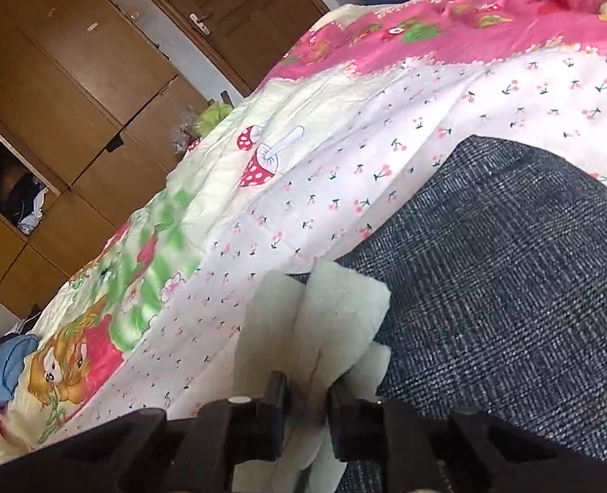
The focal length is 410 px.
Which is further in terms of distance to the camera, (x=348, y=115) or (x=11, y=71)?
(x=11, y=71)

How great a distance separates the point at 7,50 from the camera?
1.529 metres

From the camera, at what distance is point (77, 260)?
6.689 ft

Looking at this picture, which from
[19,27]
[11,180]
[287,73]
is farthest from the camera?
[11,180]

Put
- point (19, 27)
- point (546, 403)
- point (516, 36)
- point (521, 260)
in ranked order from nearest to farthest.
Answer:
point (546, 403) < point (521, 260) < point (516, 36) < point (19, 27)

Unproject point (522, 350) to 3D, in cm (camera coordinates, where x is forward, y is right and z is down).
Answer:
(14.3, 8.6, 3.9)

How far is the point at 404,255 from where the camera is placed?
0.725 feet

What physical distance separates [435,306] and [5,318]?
2464 mm

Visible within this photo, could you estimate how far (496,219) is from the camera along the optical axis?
0.192m

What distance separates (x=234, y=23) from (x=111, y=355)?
250.0 centimetres

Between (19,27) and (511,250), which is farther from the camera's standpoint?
(19,27)

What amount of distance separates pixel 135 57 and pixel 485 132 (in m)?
2.045

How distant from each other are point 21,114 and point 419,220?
219.0 cm

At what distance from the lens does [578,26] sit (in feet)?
1.022

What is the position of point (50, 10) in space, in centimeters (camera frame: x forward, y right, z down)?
(156.2, -127.8, -124.6)

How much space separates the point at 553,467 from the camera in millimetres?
56

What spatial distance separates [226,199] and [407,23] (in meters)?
0.486

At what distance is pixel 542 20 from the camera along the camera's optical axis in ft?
1.201

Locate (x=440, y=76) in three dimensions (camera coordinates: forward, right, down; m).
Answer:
(0.434, 0.157, -0.200)

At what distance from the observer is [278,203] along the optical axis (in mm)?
436

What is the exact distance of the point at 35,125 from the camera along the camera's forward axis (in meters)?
1.728

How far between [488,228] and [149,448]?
180 mm
